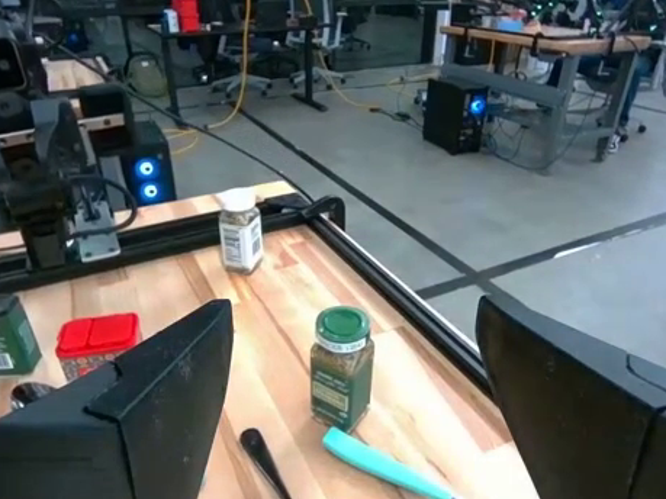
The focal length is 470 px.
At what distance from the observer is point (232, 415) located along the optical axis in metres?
0.435

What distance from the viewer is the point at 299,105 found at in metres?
4.848

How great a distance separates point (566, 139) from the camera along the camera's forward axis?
3.335m

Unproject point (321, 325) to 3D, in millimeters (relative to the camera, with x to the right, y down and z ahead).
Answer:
(-10, 61, 385)

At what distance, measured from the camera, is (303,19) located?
4.286 meters

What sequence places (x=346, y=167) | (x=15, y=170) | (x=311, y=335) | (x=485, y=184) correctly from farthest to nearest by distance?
(x=346, y=167), (x=485, y=184), (x=311, y=335), (x=15, y=170)

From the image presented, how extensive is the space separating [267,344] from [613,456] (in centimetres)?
46.6

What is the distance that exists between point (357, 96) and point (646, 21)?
2.562 meters

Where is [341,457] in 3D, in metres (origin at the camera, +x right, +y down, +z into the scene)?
(0.007, 0.171, 0.391)

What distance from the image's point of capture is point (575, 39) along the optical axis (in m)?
2.864

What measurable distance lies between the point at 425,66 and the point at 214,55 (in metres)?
2.714

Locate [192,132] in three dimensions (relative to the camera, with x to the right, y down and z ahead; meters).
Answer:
(-1.186, -0.983, 3.931)

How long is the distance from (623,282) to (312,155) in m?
2.205

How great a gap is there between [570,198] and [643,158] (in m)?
1.111

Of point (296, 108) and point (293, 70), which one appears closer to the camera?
point (296, 108)

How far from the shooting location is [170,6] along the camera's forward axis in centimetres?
366.6

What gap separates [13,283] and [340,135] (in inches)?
141.13

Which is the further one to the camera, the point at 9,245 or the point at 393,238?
the point at 393,238

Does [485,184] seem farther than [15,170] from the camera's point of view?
Yes

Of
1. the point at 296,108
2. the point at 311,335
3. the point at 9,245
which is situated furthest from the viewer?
the point at 296,108

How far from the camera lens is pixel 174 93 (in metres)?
4.273

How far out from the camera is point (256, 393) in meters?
0.458

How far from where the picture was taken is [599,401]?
75mm
